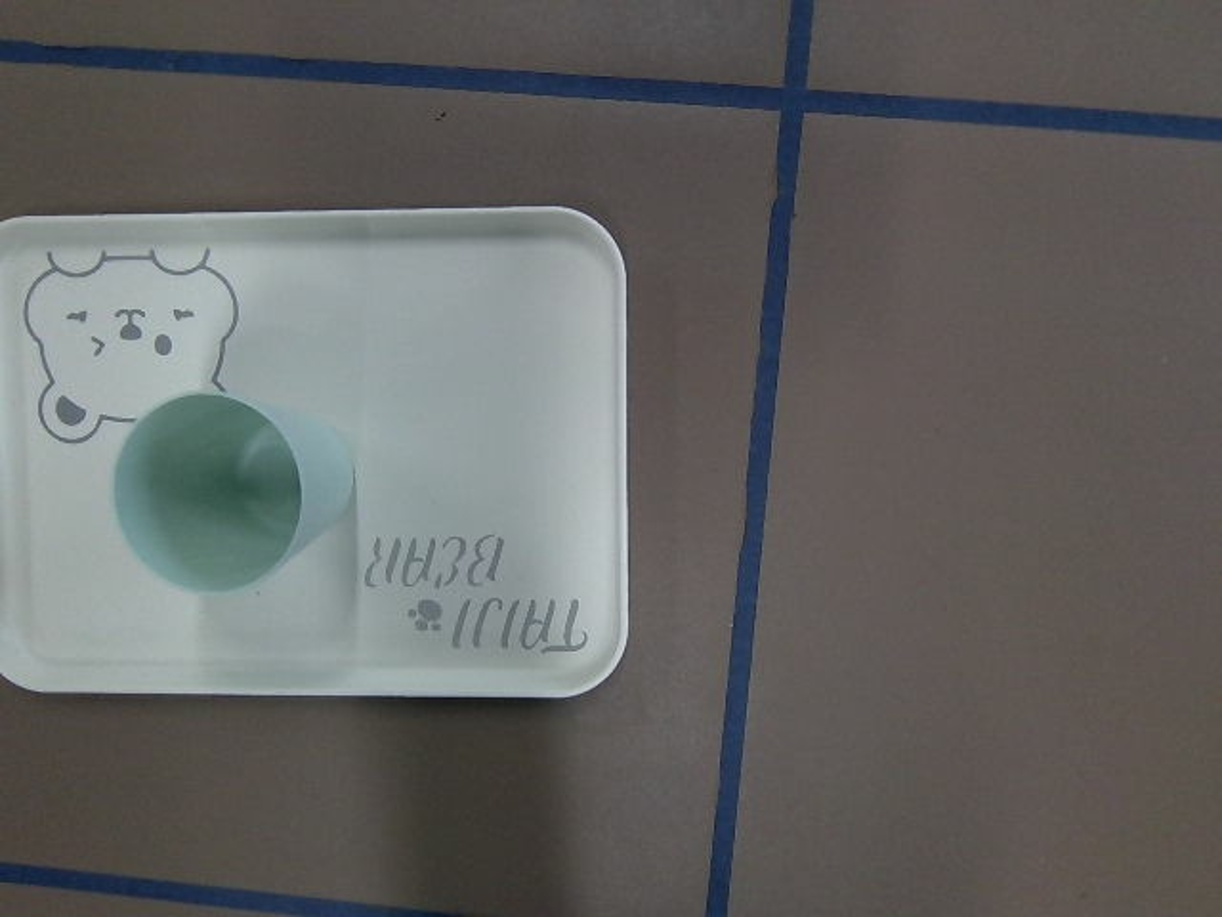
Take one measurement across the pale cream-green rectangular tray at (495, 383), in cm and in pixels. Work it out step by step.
Physical span ≈ 22.3 cm
Opposite edges: (314, 213), (314, 694)
Span in pixels = 694 - 213 = 481 px
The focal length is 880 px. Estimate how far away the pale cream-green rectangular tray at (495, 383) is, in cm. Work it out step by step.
Depth = focal length × physical span / span in pixels = 880 × 22.3 / 481 = 40.8 cm
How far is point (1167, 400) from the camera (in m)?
0.395
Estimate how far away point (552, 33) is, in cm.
39.8
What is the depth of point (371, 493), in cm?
41.3
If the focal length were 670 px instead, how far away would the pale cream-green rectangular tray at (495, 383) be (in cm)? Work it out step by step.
Depth = focal length × physical span / span in pixels = 670 × 22.3 / 481 = 31.1 cm
